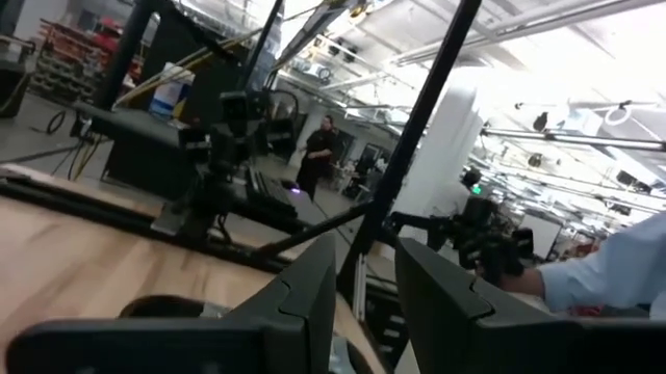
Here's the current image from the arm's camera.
What's the difference between how far the spot at pixel (453, 136) is and how far the spot at pixel (219, 232) is from the camera? A rough figure will do.
10 feet more distance.
Could you estimate how far the spot at pixel (634, 151) is from the camera? A rough figure will do.
About 13 feet.
How far off is the spot at pixel (629, 188) from whoever took this picture? A rough figure will do.
It's roughly 14 feet from the lens.
Let me check the distance from the spot at pixel (634, 151) to the spot at pixel (453, 136). A rough figure will do.
The distance is about 7 feet.
